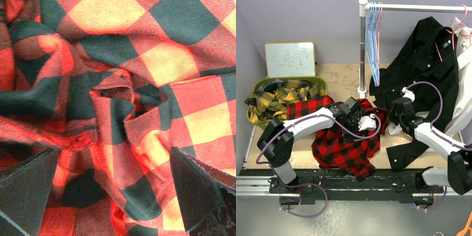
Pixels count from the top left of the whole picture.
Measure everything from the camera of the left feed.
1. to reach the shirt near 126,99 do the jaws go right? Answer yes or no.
Yes.
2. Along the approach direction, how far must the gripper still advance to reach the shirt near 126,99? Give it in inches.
Ignoring sideways offset, the shirt near 126,99 is ahead of the fingertips along the tool axis by 1.5 inches.
